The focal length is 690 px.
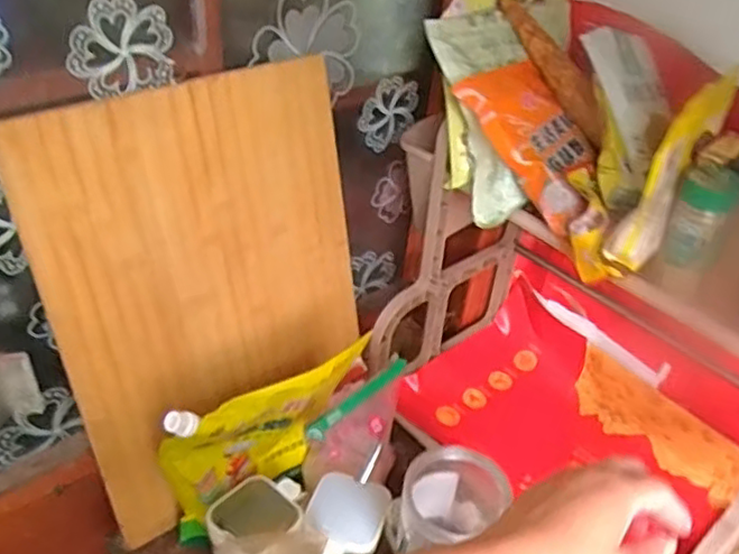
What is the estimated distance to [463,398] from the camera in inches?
34.46

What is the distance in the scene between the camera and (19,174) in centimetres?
53.2

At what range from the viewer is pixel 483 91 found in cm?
63.0

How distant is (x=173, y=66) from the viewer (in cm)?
58.6

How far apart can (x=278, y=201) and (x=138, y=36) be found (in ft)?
0.657

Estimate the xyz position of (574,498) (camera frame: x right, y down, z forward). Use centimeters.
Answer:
(10.5, 11.3, 35.1)

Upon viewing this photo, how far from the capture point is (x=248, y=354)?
28.53 inches

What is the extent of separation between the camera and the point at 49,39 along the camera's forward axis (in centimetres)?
52.1

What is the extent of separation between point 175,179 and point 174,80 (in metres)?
0.087

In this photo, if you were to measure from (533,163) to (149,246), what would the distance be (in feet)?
1.158

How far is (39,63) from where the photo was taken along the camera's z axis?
1.725 ft

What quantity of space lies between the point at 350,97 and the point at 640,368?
1.542ft

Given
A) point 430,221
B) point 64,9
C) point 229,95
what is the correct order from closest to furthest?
point 64,9
point 229,95
point 430,221

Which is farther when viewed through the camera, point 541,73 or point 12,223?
point 541,73

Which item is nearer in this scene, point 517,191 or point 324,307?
point 517,191

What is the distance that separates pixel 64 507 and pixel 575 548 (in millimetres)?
635

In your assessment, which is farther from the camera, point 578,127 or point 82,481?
point 82,481

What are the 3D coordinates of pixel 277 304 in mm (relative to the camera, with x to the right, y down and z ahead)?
(-98, 29, 726)

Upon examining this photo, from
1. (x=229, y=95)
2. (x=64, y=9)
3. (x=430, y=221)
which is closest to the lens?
(x=64, y=9)

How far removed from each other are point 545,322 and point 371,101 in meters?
0.375

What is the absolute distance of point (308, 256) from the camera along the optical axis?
2.393ft

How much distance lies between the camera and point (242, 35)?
62.7 cm

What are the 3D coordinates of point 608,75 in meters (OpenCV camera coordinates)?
(0.202, -0.170, 0.585)
